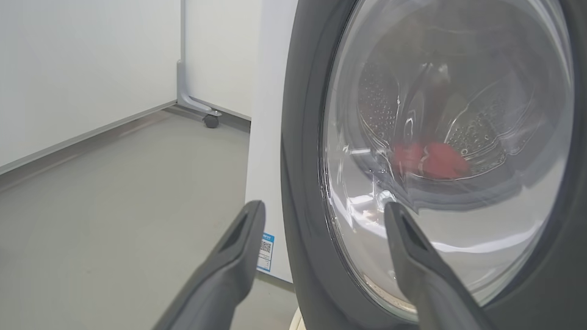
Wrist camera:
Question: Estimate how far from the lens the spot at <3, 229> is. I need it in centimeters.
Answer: Maybe 63.5 centimeters.

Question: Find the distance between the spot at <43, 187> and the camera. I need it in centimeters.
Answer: Estimated at 75.7 centimeters.

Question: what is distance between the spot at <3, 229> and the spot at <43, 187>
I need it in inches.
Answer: I get 5.6 inches.

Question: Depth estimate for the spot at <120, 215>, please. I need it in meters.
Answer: Roughly 0.721 meters.

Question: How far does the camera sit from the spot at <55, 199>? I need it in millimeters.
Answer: The camera is 729 millimeters from the spot at <55, 199>.

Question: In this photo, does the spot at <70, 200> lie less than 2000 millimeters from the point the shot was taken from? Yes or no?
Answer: Yes.

